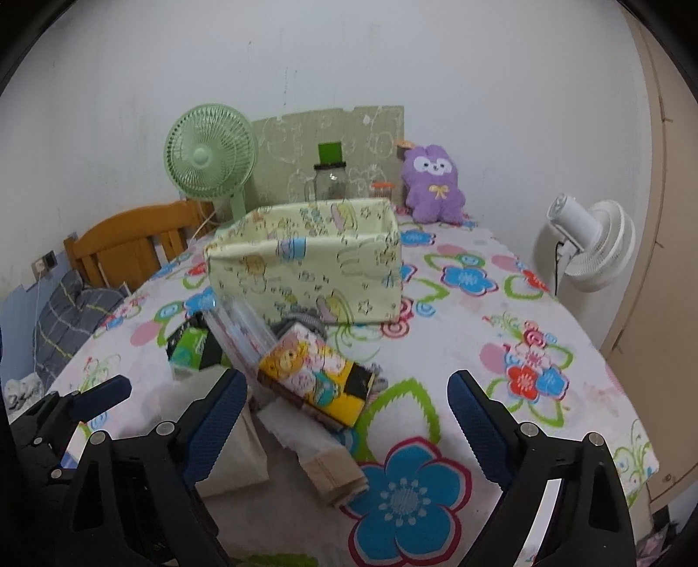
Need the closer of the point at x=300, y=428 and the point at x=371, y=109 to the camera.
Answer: The point at x=300, y=428.
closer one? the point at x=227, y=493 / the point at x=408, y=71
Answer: The point at x=227, y=493.
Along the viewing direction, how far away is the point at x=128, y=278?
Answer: 81.3 cm.
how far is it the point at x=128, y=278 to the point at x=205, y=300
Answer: 82.2 cm.
